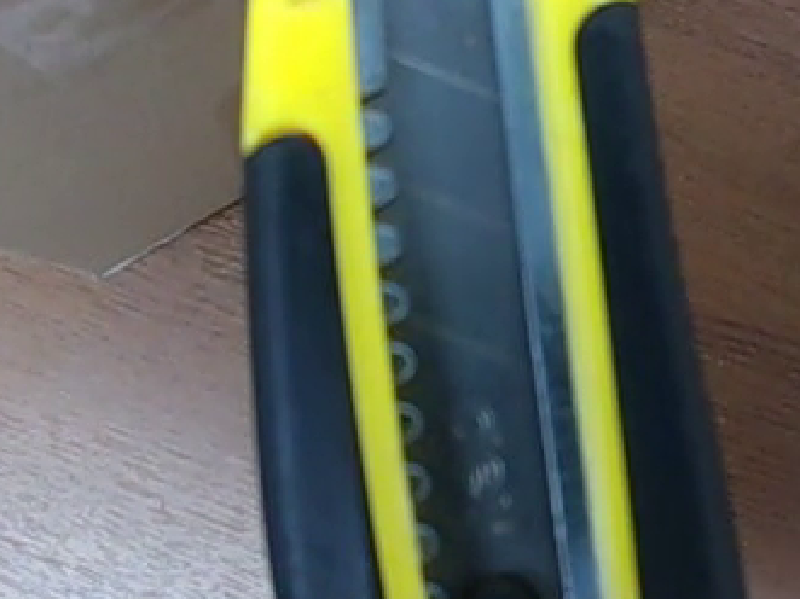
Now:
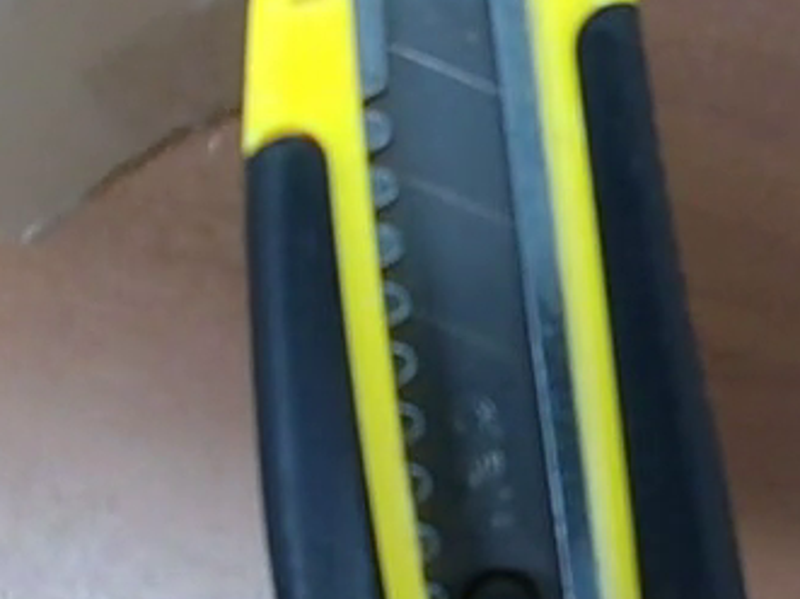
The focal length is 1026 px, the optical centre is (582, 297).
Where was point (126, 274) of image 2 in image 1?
hidden
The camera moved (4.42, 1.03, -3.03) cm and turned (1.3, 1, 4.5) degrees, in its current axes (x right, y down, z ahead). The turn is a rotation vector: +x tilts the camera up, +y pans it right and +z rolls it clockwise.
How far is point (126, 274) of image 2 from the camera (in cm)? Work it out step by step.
In image 1: hidden, so can't triangulate
Estimated depth ~ 26.3 cm
